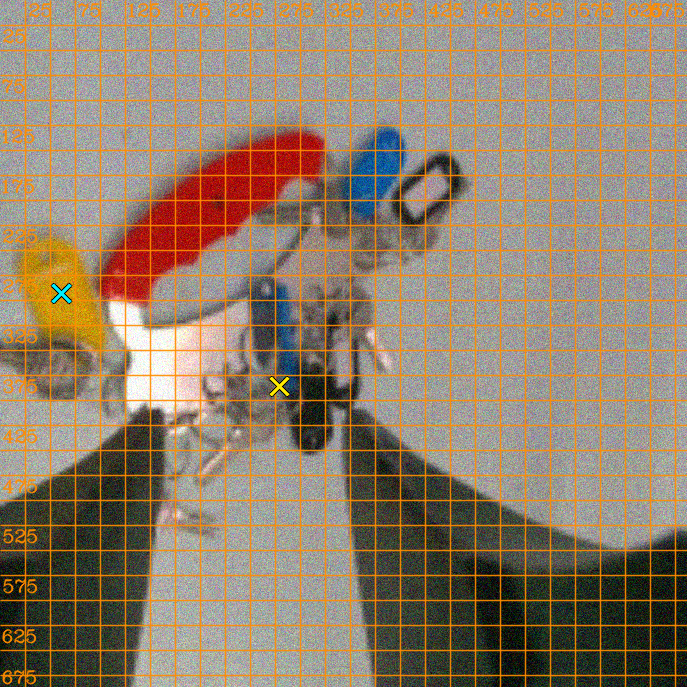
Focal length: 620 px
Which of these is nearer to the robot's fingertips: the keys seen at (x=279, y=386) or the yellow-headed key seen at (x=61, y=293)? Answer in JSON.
{"value": "yellow-headed key"}
